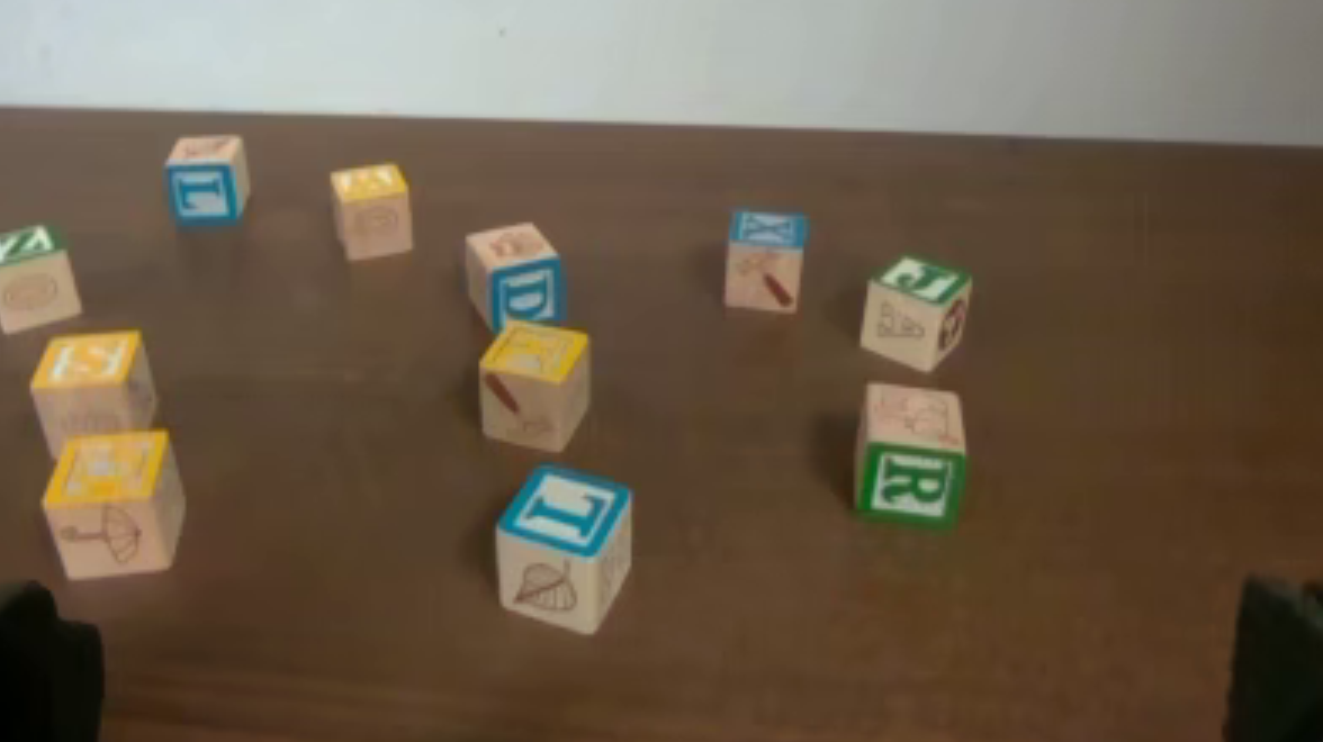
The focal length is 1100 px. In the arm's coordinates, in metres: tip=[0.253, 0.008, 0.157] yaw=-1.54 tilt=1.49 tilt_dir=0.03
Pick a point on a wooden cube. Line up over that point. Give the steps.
Wooden cube: at (116, 500)
Where the gripper would land: below the image
Error right in the image ≈ -0.142 m
Error up in the image ≈ 0.172 m
Image right, in the arm's axes = (cos(yaw), sin(yaw)) = (cos(-1.54), sin(-1.54)) = (0.031, -1.000)
Image up, in the arm's axes = (-sin(yaw), cos(yaw)) = (1.000, 0.031)
Move = error right × image right + error up × image up = -0.142 × (0.031, -1.000) + 0.172 × (1.000, 0.031) = (0.168, 0.147) m
Goal = tip + move = (0.253, 0.008) + (0.168, 0.147) = (0.421, 0.155) m
Length of the move = √(0.168² + 0.147²) = 0.223 m
Lined up before the move (within 0.02 m)? 0.223 ≥ 0.02, so no
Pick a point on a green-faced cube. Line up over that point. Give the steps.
Green-faced cube: at (919, 291)
Where the gripper would land: below the image
Error right in the image ≈ 0.120 m
Error up in the image ≈ 0.296 m
Image right, in the arm's axes = (cos(yaw), sin(yaw)) = (cos(-1.54), sin(-1.54)) = (0.031, -1.000)
Image up, in the arm's axes = (-sin(yaw), cos(yaw)) = (1.000, 0.031)
Move = error right × image right + error up × image up = 0.120 × (0.031, -1.000) + 0.296 × (1.000, 0.031) = (0.300, -0.111) m
Goal = tip + move = (0.253, 0.008) + (0.300, -0.111) = (0.553, -0.103) m
Length of the move = √(0.300² + (-0.111)²) = 0.320 m
Lined up before the move (within 0.02 m)? 0.320 ≥ 0.02, so no
